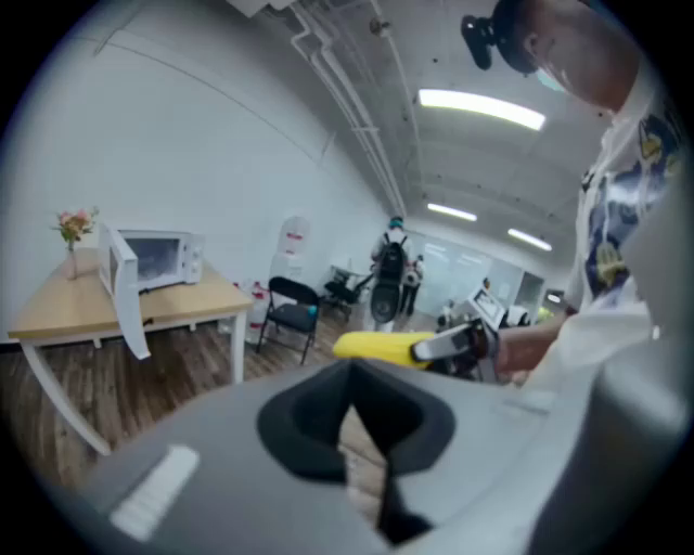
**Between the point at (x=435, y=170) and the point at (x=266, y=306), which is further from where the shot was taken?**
The point at (x=435, y=170)

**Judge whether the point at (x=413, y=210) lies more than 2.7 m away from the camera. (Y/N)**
Y

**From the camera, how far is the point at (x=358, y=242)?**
Roughly 3.96 m

